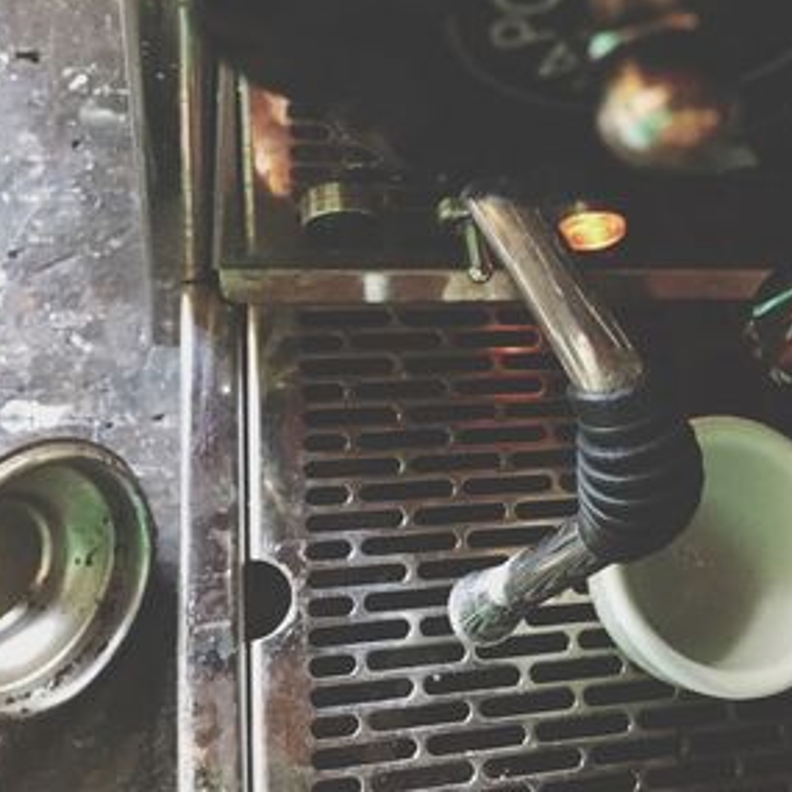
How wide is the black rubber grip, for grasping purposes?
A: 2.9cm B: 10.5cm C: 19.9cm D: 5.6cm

A

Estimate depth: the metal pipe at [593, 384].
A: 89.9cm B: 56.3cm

B

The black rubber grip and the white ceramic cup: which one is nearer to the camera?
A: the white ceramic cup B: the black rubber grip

B

